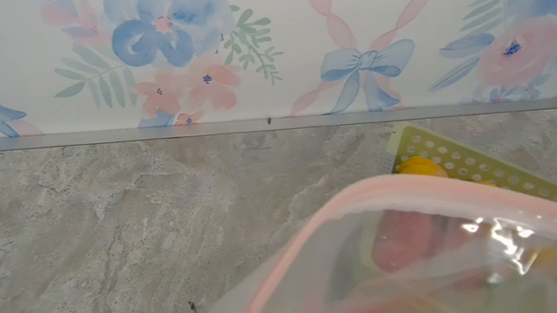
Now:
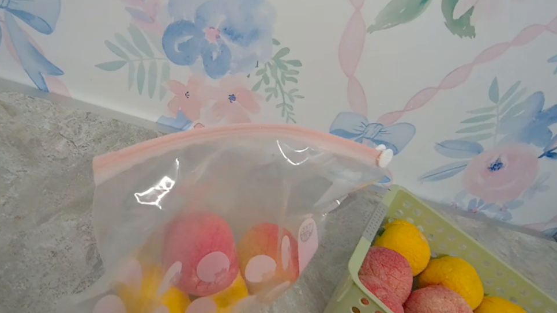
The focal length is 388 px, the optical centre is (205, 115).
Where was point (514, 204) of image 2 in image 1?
[539, 80]
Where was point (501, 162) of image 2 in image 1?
[517, 44]
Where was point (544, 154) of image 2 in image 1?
out of view
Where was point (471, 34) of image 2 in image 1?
out of view
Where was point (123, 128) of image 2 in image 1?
[103, 152]
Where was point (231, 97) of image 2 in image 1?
[206, 78]
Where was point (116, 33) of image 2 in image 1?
[62, 58]
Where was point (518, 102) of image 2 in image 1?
out of view
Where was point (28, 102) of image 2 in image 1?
out of view
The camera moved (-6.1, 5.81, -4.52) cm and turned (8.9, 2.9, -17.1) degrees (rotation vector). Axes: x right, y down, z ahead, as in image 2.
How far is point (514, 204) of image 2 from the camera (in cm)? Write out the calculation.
Match in image 1: (539, 80)
Lens distortion: small, but non-square pixels can throw off triangulation
Depth by eye ≈ 72.6 cm
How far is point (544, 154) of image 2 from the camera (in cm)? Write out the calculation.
Match in image 1: out of view, so can't triangulate
Depth by eye ≈ 66.4 cm
